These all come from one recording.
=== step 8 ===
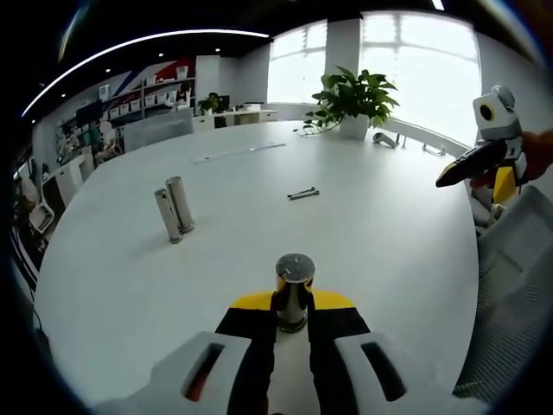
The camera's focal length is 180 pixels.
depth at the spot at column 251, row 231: 20.6 cm
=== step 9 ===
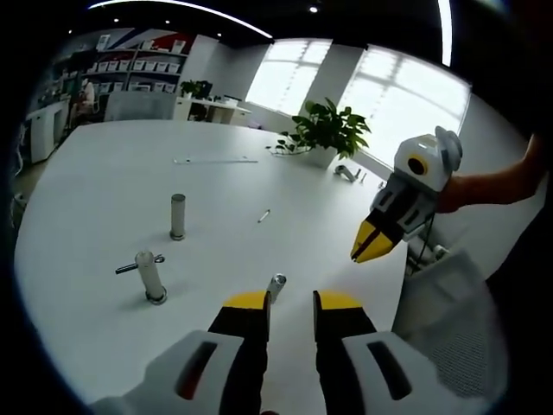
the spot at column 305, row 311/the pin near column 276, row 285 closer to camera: the pin near column 276, row 285
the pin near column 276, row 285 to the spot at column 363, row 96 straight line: 291.0 cm
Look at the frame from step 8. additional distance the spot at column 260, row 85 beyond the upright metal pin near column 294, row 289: 364.9 cm
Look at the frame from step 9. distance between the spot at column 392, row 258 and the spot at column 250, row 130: 113.2 cm
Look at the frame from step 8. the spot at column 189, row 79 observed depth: 339.9 cm
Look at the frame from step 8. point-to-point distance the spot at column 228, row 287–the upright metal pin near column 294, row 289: 8.3 cm
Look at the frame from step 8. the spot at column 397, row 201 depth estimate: 28.5 cm
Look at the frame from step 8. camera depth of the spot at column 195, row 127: 227.3 cm
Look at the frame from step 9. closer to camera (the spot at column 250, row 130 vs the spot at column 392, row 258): the spot at column 392, row 258
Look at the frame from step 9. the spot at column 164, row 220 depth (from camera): 23.8 cm
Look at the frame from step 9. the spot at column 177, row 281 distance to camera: 17.4 cm
